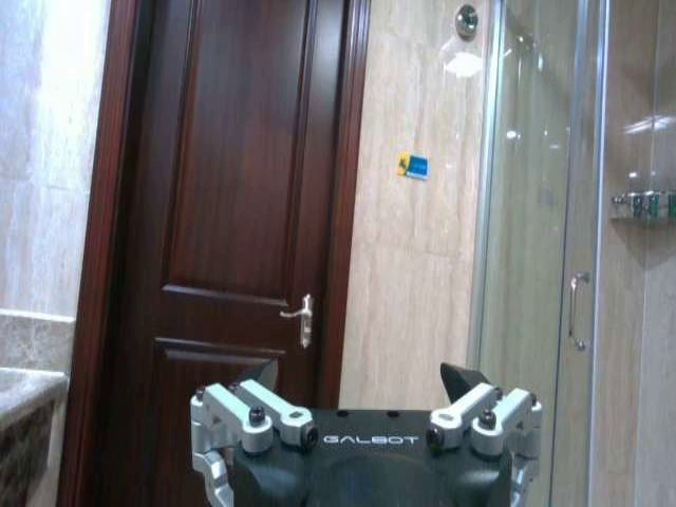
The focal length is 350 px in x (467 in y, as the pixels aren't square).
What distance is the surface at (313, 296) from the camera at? The camera sees the surface at (313, 296) at a depth of 50.8 inches.
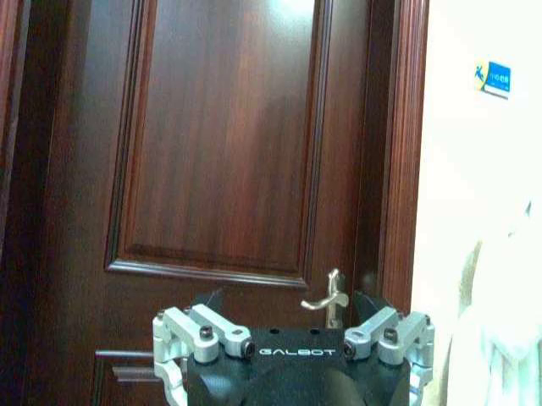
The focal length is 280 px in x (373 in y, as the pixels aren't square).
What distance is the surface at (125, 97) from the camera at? The camera sees the surface at (125, 97) at a depth of 22.8 inches.
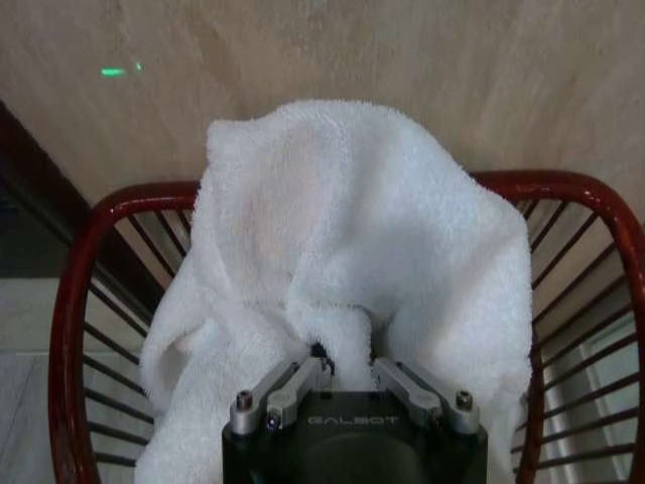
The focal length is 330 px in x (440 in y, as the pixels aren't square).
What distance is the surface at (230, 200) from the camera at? The camera sees the surface at (230, 200) at a depth of 7.2 inches.
